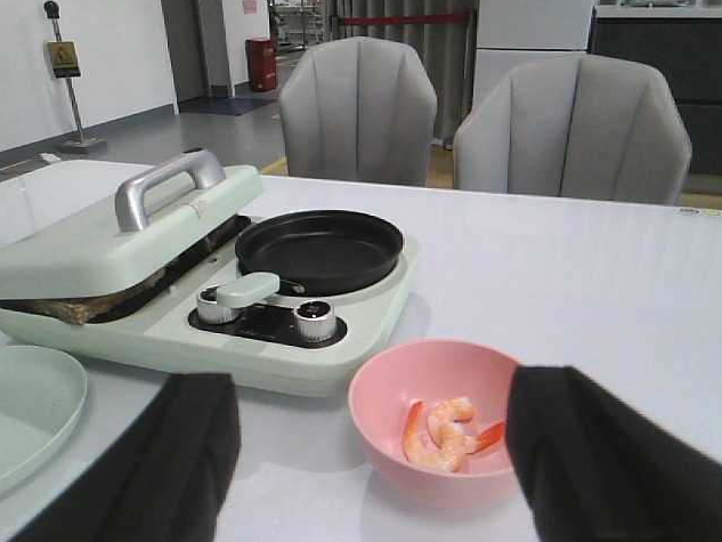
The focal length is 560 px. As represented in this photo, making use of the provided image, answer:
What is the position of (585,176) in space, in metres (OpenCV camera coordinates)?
(0.502, -0.212, 1.258)

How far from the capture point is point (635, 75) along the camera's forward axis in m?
1.189

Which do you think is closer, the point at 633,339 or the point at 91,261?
the point at 91,261

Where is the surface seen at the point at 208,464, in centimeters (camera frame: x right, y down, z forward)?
(-2.3, 2.9, 8.5)

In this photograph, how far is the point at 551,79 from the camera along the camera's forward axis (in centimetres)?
126.3

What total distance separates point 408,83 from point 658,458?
172.8cm

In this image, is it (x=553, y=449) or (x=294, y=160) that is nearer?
(x=553, y=449)

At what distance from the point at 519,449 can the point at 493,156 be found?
1.248 meters

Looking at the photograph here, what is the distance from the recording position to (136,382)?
18.80 inches

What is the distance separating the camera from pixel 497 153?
50.34 inches

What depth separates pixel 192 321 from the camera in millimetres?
453

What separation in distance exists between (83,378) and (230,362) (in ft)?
0.417

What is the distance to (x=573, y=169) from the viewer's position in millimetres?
1275

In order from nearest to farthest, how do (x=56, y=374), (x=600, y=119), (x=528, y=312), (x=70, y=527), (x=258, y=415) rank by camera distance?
(x=70, y=527) → (x=258, y=415) → (x=56, y=374) → (x=528, y=312) → (x=600, y=119)

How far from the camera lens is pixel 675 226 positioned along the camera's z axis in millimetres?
766

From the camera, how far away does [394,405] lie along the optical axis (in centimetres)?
40.4

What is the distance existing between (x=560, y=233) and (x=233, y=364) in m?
0.505

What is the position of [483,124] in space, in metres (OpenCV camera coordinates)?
(0.274, -0.328, 1.256)

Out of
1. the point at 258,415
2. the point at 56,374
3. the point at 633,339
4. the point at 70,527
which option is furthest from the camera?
the point at 633,339

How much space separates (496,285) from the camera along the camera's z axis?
24.64 inches

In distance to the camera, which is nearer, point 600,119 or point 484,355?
point 484,355

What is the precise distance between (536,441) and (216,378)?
0.054m

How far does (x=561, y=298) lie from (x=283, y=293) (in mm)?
301
